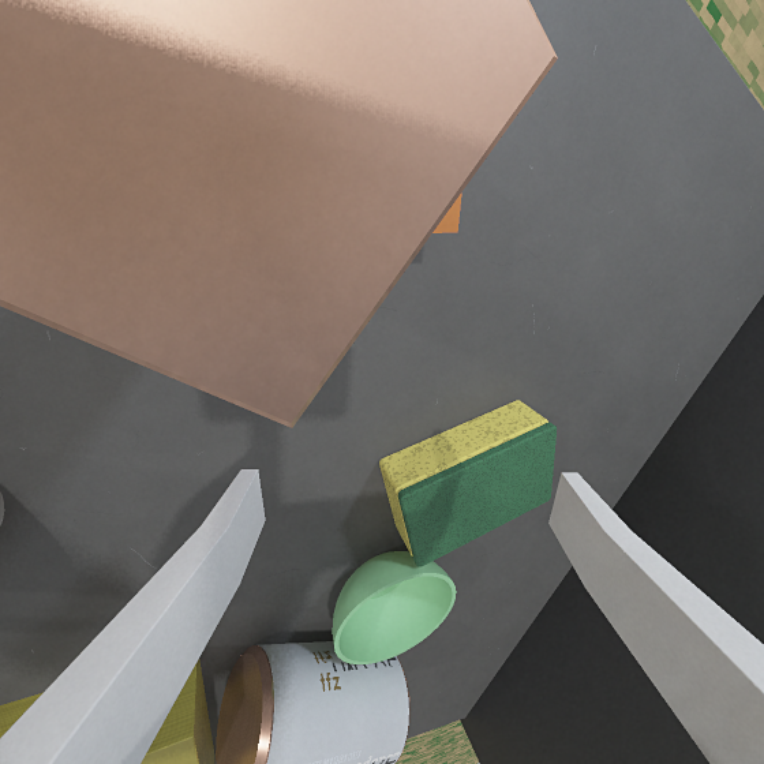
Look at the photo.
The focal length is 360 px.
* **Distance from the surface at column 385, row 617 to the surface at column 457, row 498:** 134 mm
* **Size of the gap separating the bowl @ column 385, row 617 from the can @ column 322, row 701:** 4 mm
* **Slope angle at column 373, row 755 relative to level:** 19 deg
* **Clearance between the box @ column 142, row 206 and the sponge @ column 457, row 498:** 135 mm
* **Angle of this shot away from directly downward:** 35 deg
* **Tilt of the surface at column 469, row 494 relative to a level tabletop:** 0 deg
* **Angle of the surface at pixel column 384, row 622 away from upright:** 31 deg
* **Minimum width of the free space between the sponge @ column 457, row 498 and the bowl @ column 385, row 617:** 3 mm
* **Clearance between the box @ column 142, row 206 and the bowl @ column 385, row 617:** 194 mm
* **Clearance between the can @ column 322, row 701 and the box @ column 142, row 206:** 235 mm
